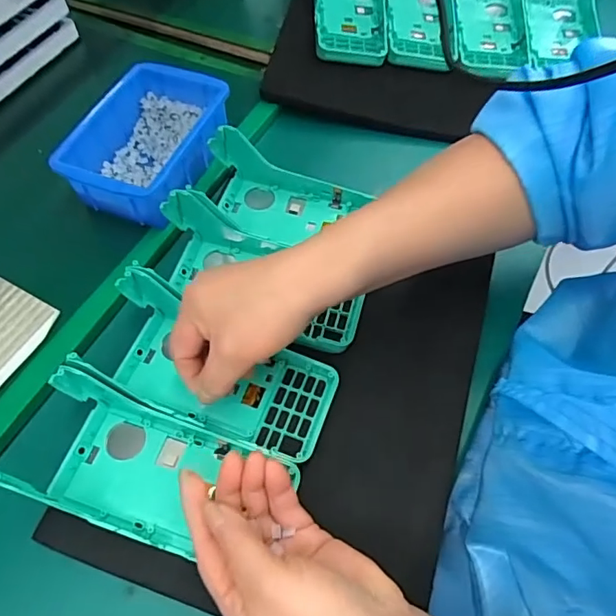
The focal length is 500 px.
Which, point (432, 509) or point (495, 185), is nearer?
point (495, 185)

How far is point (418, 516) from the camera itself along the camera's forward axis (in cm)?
34.6

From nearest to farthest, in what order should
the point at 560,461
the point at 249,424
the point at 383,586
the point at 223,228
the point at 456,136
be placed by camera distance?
the point at 560,461 < the point at 383,586 < the point at 249,424 < the point at 223,228 < the point at 456,136

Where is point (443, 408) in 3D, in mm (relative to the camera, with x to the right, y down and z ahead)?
(101, 75, 377)

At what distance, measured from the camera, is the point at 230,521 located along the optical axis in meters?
0.260

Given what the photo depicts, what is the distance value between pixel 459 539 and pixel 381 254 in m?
0.228

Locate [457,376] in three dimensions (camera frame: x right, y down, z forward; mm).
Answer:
(112, 52, 380)

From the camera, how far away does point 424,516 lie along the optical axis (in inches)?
13.63

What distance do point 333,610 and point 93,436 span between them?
0.678 ft

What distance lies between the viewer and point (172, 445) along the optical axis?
344 millimetres

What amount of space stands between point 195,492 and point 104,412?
0.109 m

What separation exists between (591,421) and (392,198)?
17.3 centimetres

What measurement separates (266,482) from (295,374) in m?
0.107

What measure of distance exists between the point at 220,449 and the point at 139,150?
298 mm

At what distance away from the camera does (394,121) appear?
1.677ft

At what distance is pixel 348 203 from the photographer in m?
0.443

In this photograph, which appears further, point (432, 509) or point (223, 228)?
point (223, 228)

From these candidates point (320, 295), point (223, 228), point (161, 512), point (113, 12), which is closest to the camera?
point (320, 295)

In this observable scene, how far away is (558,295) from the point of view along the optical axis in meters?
0.383

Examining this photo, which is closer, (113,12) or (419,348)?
(419,348)

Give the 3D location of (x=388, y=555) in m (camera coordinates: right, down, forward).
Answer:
(0.053, 0.164, 0.330)

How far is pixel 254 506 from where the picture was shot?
0.284 meters

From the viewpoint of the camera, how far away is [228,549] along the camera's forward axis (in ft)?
0.821
